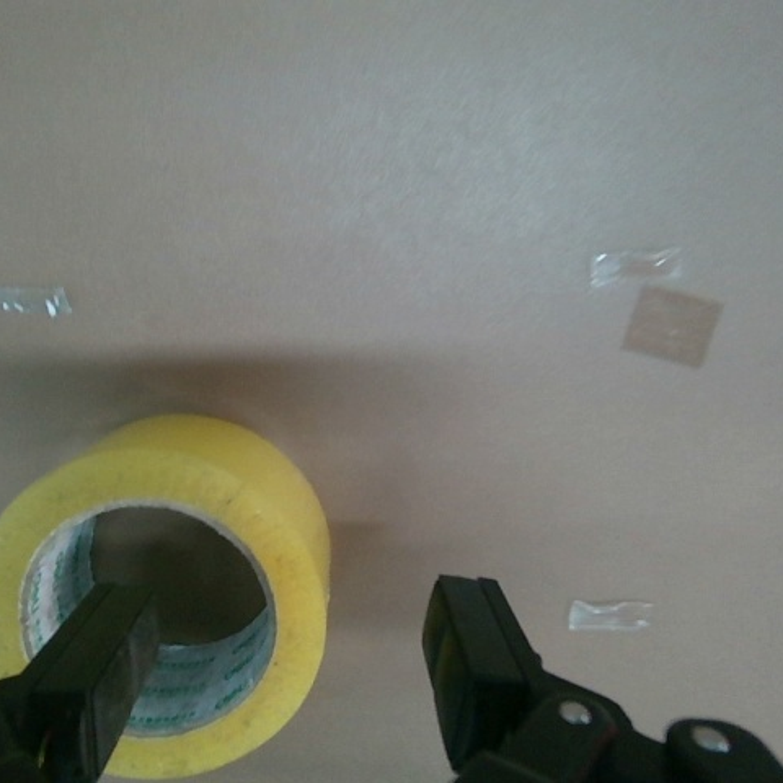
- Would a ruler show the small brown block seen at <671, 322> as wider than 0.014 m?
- Yep
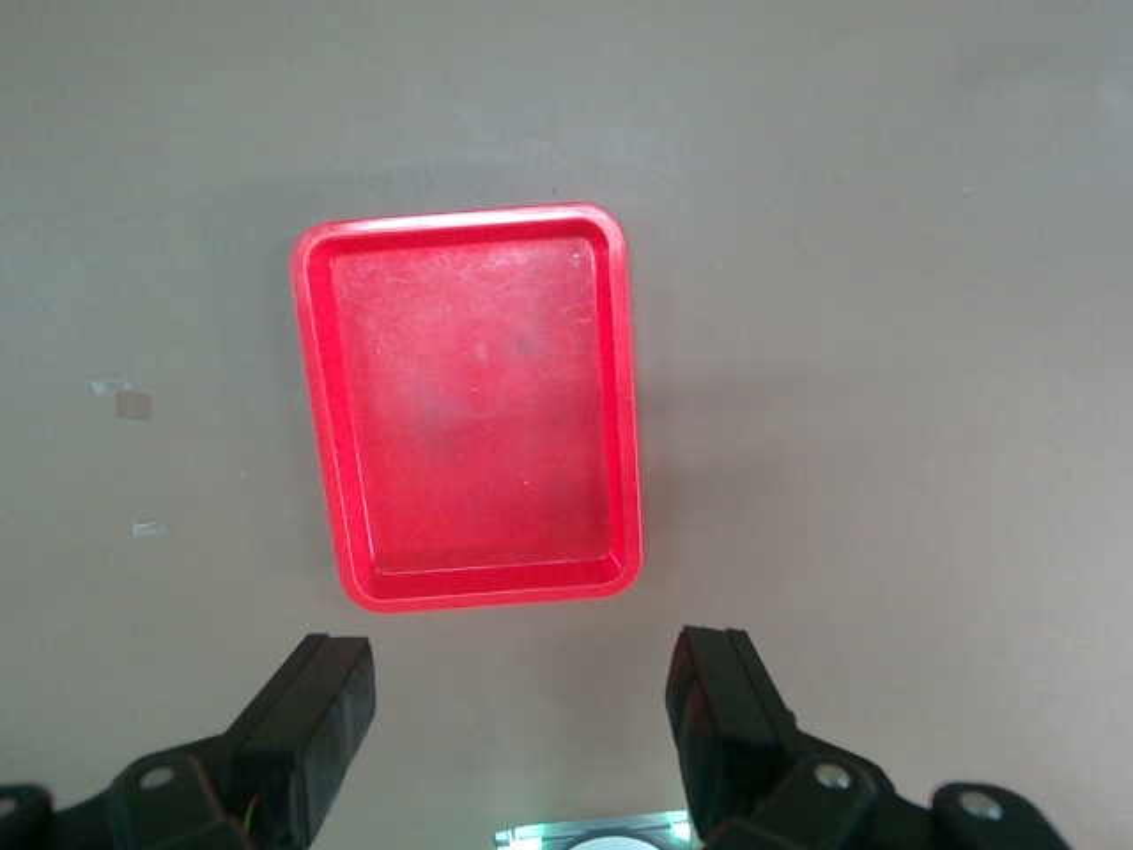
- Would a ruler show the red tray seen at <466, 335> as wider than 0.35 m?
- Nope
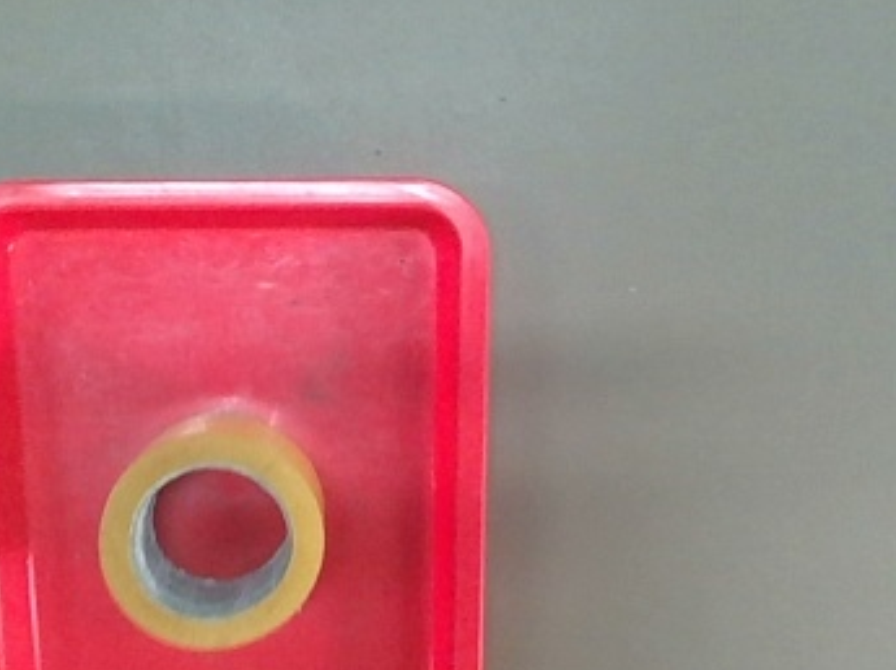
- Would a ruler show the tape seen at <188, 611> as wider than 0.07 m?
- Yep
